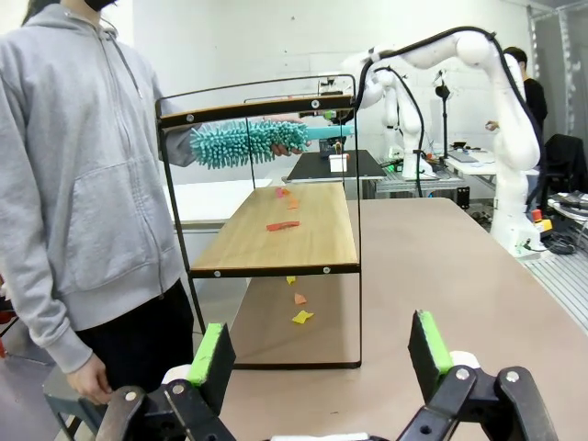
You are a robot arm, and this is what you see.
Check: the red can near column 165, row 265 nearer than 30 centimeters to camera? red can not visible
